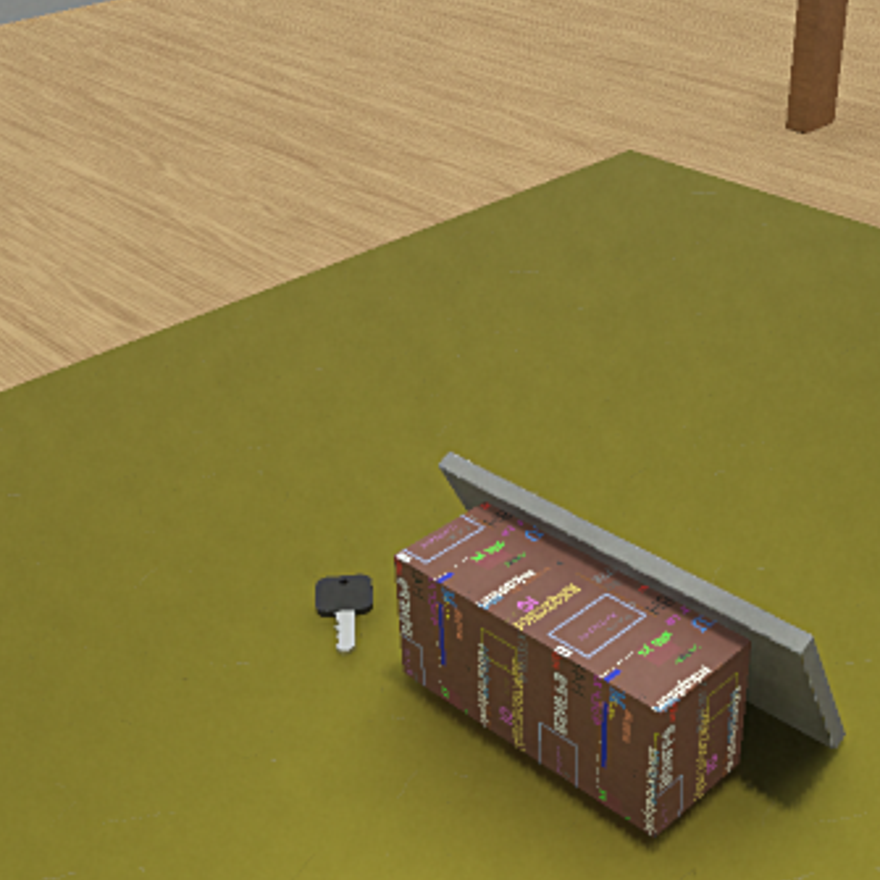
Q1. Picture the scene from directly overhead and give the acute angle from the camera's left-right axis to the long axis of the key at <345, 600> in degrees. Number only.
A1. 86

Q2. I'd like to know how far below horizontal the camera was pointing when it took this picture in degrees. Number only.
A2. 31

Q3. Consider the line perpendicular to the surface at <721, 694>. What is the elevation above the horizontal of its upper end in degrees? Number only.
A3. 0

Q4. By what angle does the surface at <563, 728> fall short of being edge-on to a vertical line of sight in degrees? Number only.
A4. 0

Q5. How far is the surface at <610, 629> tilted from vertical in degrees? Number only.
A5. 90

